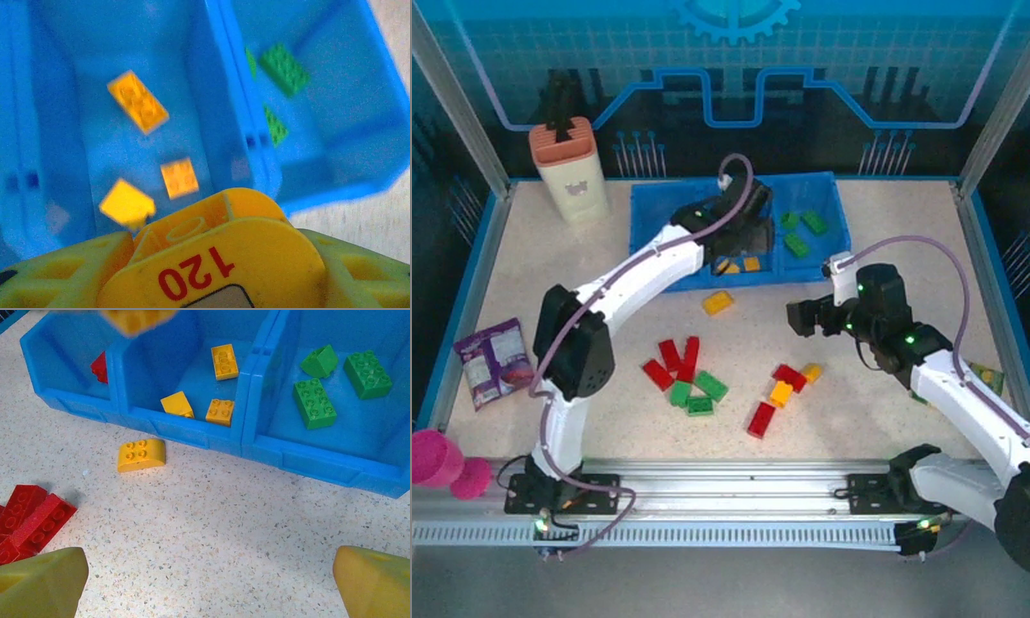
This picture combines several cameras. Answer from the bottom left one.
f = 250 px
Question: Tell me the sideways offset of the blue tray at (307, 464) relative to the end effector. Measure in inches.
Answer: That's 3.9 in to the right.

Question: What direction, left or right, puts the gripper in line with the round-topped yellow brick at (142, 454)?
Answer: Left, that's it.

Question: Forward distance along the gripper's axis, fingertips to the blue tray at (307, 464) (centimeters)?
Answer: 15.5 cm or so.

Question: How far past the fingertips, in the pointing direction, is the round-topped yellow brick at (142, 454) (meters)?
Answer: 0.217 m along the approach axis.

